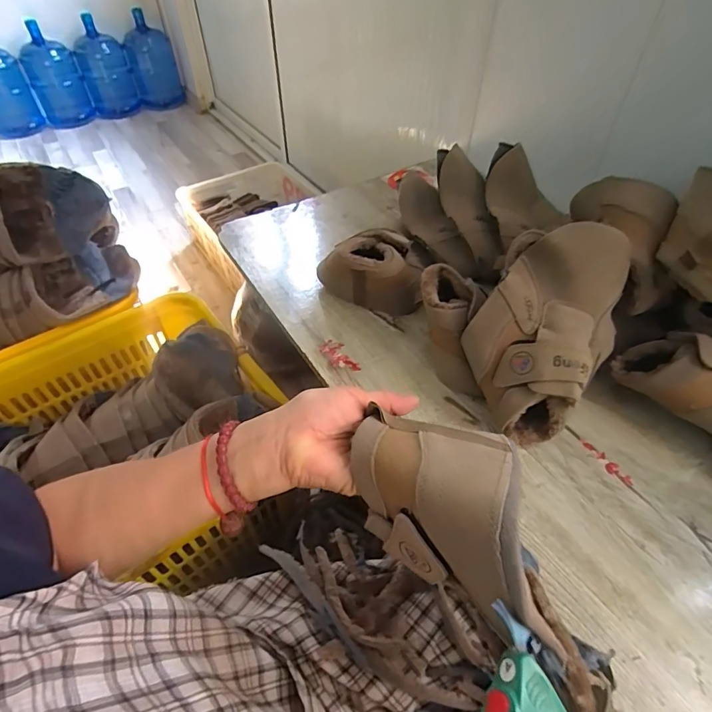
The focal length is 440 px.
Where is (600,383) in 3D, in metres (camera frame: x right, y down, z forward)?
(0.324, 0.037, 0.588)

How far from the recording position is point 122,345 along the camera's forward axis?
3.049 feet

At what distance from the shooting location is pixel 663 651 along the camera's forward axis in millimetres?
399

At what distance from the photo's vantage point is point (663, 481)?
20.24 inches

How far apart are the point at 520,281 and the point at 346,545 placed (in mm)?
359

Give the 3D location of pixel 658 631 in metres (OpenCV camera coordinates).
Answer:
(0.279, 0.255, 0.409)

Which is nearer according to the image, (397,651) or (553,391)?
(397,651)

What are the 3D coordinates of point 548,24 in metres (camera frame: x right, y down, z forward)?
(0.386, -0.664, 0.887)

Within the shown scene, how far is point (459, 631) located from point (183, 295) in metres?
0.796

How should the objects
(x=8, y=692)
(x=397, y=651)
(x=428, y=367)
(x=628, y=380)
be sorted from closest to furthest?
(x=8, y=692) < (x=397, y=651) < (x=628, y=380) < (x=428, y=367)

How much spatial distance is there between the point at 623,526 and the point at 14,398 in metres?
1.036

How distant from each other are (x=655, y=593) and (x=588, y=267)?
1.116ft

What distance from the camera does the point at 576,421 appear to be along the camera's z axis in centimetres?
56.4

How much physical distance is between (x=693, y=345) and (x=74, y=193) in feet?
3.602

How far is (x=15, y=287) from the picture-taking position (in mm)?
887

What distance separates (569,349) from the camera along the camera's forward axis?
0.487 meters

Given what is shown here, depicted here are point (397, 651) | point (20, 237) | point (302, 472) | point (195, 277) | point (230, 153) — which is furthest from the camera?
point (230, 153)

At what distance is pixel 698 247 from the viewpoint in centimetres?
49.4

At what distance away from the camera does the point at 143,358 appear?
39.18 inches

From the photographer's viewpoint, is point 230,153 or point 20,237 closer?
point 20,237

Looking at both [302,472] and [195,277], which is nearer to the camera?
[302,472]

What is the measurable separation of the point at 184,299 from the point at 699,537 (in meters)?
0.923

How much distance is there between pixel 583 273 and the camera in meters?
0.505
